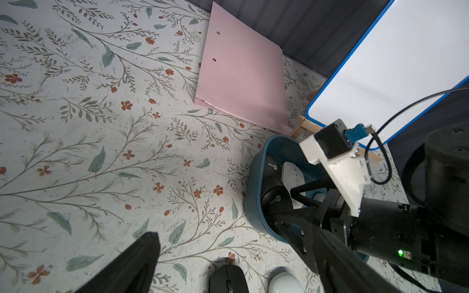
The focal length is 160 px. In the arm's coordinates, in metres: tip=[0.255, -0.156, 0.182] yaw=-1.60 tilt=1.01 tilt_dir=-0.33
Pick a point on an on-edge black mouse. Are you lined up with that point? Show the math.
On-edge black mouse: pixel (227, 281)
Spot straight below the gripper: (183, 236)
Error right in the image ≈ 0.059 m
Error up in the image ≈ -0.049 m
Image right, in the arm's axes = (cos(yaw), sin(yaw)) = (cos(-1.60), sin(-1.60)) = (-0.029, -1.000)
Image up, in the arm's axes = (-sin(yaw), cos(yaw)) = (1.000, -0.029)
Move = error right * image right + error up * image up = 0.059 * (-0.029, -1.000) + (-0.049) * (1.000, -0.029) = (-0.051, -0.058) m
New position = tip + move = (0.255, -0.156) + (-0.051, -0.058) = (0.204, -0.214) m
Length of the move = sqrt((-0.051)^2 + (-0.058)^2) = 0.077 m
Lined up (within 0.02 m)? 0.077 >= 0.02, so no
